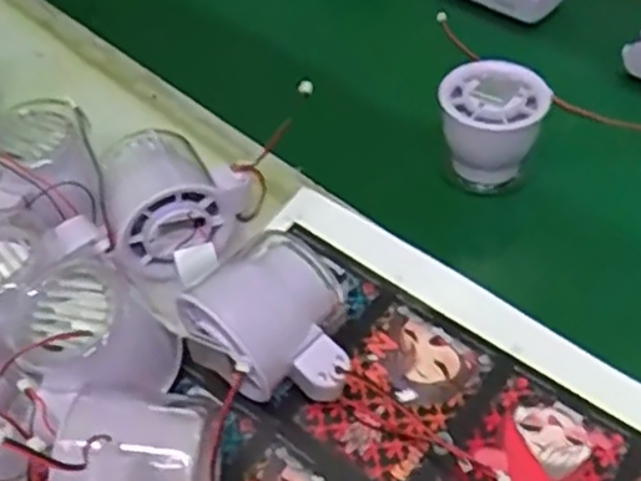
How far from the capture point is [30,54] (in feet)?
1.904

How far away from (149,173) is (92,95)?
27.2 cm

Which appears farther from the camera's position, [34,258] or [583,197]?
[583,197]

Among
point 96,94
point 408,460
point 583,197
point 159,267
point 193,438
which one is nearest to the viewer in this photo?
point 193,438

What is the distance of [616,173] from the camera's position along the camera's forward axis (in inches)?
21.16

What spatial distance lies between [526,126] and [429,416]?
171 millimetres

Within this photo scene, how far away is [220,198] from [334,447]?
0.136 m

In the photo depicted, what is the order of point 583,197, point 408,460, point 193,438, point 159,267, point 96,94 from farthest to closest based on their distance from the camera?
point 96,94 > point 583,197 > point 159,267 > point 408,460 > point 193,438

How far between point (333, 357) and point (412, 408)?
1.85 inches

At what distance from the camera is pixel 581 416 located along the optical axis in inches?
13.84

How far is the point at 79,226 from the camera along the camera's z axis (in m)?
0.406

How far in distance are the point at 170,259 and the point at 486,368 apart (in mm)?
166

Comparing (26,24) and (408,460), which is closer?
(408,460)

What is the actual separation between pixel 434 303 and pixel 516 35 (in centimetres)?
28.0

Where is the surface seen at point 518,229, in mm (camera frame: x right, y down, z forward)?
(140, -8, 563)

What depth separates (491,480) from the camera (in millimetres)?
336

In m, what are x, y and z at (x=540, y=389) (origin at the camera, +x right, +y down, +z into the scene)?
(0.101, 0.068, 0.364)

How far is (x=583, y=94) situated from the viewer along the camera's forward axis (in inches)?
22.32

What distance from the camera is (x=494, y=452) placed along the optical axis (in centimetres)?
34.4

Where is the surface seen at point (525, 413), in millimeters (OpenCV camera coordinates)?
(92, 77, 355)

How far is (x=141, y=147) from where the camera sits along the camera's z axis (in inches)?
16.48

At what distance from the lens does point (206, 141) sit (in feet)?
1.892

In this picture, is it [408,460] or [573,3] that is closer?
[408,460]
